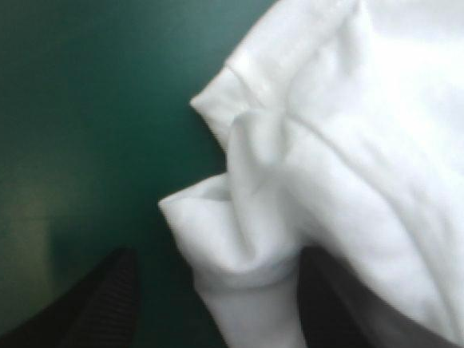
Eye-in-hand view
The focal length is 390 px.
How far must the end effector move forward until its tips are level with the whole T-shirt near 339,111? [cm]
1.1 cm
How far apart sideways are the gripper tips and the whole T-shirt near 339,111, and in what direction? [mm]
right by 33 mm
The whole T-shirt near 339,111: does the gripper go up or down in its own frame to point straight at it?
up
